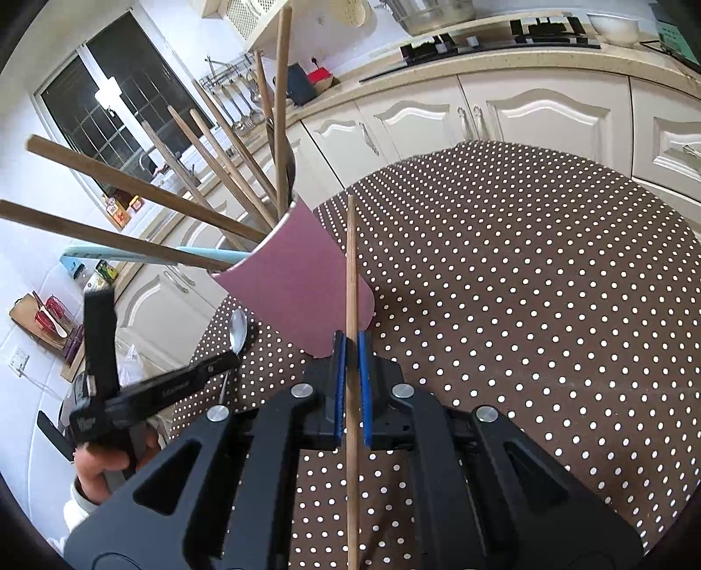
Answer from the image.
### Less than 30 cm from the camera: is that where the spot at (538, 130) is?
No

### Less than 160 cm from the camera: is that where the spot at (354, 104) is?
Yes

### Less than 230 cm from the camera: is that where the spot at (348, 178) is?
Yes

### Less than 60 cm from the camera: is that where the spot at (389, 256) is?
Yes

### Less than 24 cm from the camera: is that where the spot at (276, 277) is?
Yes

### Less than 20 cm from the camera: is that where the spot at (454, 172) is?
No

